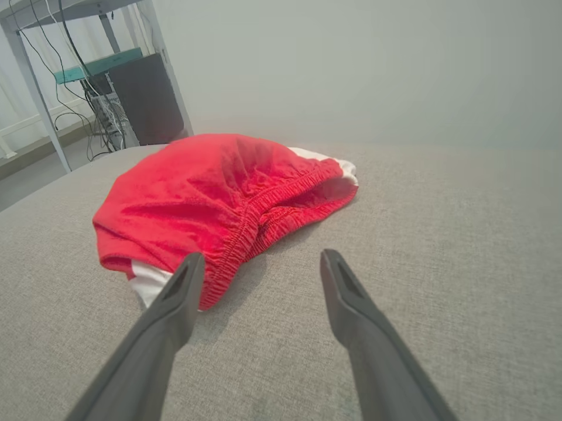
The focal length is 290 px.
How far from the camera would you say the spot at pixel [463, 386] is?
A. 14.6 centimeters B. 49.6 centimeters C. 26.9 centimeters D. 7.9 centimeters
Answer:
A
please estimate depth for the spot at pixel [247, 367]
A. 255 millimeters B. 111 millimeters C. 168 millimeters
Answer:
C
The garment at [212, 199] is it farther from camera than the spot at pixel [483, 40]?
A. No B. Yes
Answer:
A
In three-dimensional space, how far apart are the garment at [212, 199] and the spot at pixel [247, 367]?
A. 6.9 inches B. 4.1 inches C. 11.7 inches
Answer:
B
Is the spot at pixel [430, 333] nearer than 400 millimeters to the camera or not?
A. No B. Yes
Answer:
B
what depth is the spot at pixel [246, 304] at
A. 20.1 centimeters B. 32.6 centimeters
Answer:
A
